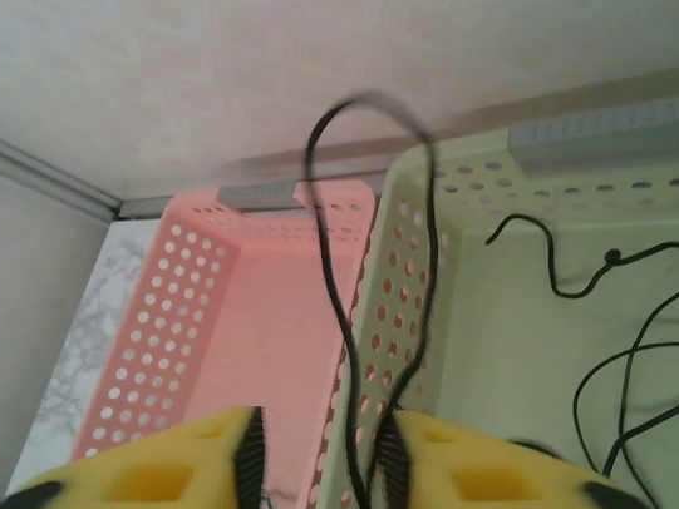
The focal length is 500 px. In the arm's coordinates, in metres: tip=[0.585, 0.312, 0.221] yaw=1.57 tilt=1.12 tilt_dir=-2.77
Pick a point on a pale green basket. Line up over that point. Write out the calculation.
Pale green basket: pixel (512, 347)
Where the gripper would land: (579, 496)
Error right in the image: about -0.016 m
Error up in the image: about 0.073 m
Image right, in the arm's axes = (cos(yaw), sin(yaw)) = (cos(1.57), sin(1.57)) = (0.001, 1.000)
Image up, in the arm's axes = (-sin(yaw), cos(yaw)) = (-1.000, 0.001)
Move = error right * image right + error up * image up = -0.016 * (0.001, 1.000) + 0.073 * (-1.000, 0.001) = (-0.073, -0.016) m
New position = tip + move = (0.585, 0.312) + (-0.073, -0.016) = (0.512, 0.296) m
Length of the move = sqrt((-0.073)^2 + (-0.016)^2) = 0.075 m
Lined up to begin with (within 0.02 m)? 0.075 >= 0.02, so no
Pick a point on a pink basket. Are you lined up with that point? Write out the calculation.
Pink basket: pixel (227, 326)
Where the gripper would land: (579, 496)
Error right in the image: about -0.246 m
Error up in the image: about 0.139 m
Image right, in the arm's axes = (cos(yaw), sin(yaw)) = (cos(1.57), sin(1.57)) = (0.001, 1.000)
Image up, in the arm's axes = (-sin(yaw), cos(yaw)) = (-1.000, 0.001)
Move = error right * image right + error up * image up = -0.246 * (0.001, 1.000) + 0.139 * (-1.000, 0.001) = (-0.139, -0.246) m
New position = tip + move = (0.585, 0.312) + (-0.139, -0.246) = (0.446, 0.066) m
Length of the move = sqrt((-0.139)^2 + (-0.246)^2) = 0.283 m
Lined up (within 0.02 m)? 0.283 >= 0.02, so no
